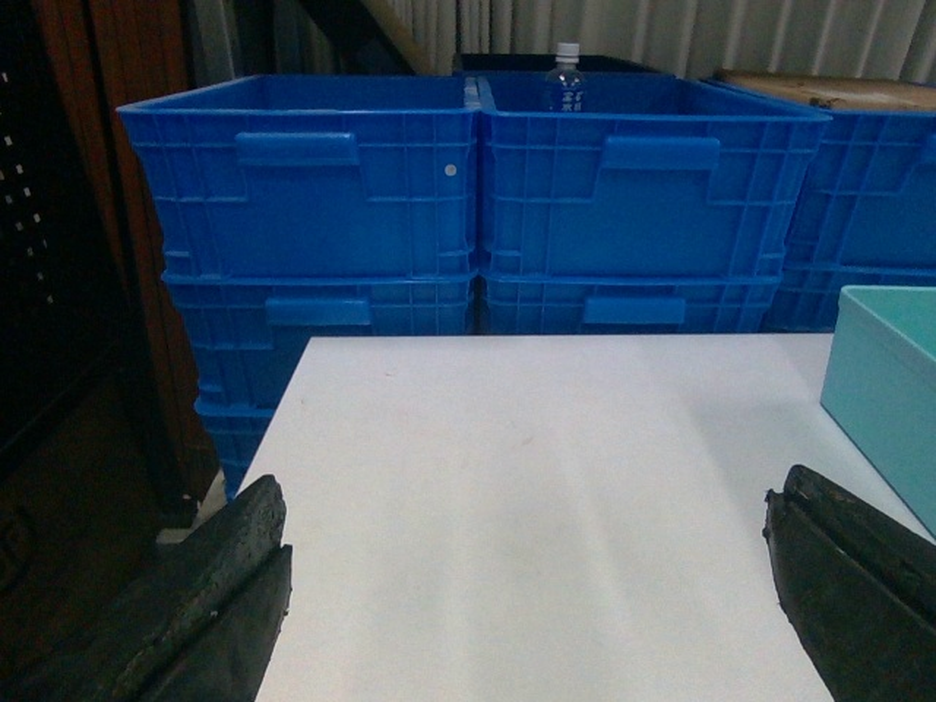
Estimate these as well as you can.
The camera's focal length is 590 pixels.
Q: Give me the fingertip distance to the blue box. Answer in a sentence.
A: It measures 0.413 metres.
